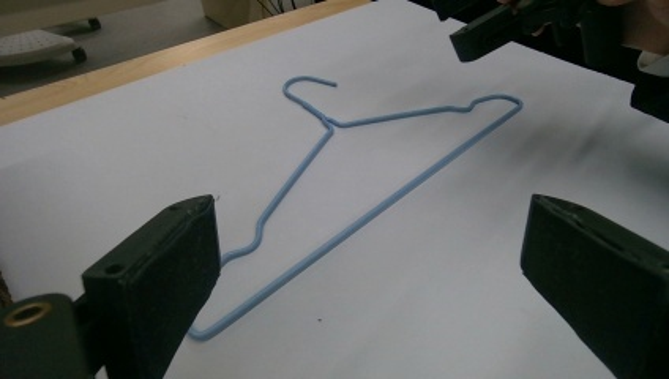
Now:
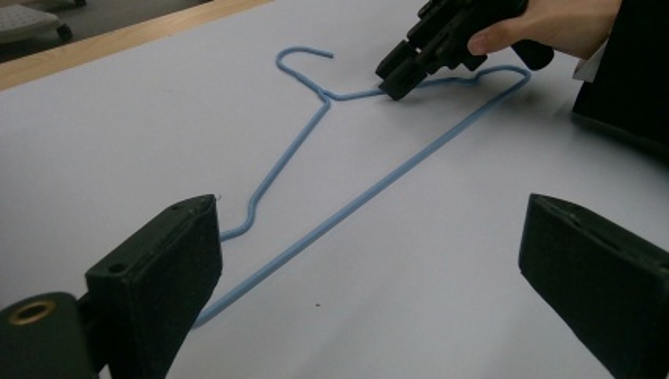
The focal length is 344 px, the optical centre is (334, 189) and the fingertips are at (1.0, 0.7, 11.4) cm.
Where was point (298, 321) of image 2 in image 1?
[301, 335]
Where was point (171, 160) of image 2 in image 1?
[183, 183]
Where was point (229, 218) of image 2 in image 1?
[237, 237]
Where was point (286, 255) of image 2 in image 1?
[291, 272]
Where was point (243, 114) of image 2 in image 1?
[252, 140]
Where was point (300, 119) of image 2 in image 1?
[305, 145]
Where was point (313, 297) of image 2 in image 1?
[316, 312]
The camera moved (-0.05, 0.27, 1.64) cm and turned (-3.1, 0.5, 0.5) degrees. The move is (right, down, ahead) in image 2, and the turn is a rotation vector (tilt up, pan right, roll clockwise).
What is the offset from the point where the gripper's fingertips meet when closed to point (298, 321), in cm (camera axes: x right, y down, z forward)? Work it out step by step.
Match in image 1: (301, 335)
Lens distortion: small
With the camera's turn undone = (301, 335) rotated by (3.1, -0.5, -0.5) degrees = (300, 314)
Parallax in y = 314 - 321 = -7 px, too small to triangulate
Depth ≈ 19.3 cm
Right of the camera = (x - centre x) · depth / focal length = (298 - 334) · 19.3 / 344 = -2.0 cm
Down from the camera = (y - centre y) · depth / focal length = (321 - 189) · 19.3 / 344 = 7.4 cm
Offset = (right, down, depth) - fingertips = (-2.0, 7.4, 19.3) - (1.0, 0.7, 11.4) = (-3.0, 6.7, 7.9) cm
Is that point where the fingertips would close? no
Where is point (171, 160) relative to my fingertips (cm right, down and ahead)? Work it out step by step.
Match in image 1: (183, 183)
Lens distortion: small
With the camera's turn undone = (183, 183) rotated by (3.1, -0.5, -0.5) degrees = (179, 166)
Parallax in x = 179 - 171 = 8 px, too small to triangulate
Depth ≈ 26.5 cm
Right of the camera ≈ -12.7 cm
Down from the camera ≈ -2.3 cm
Offset = (right, down, depth) - fingertips = (-12.7, -2.3, 26.5) - (1.0, 0.7, 11.4) = (-13.7, -3.0, 15.1) cm
Is that point where the fingertips would close? no
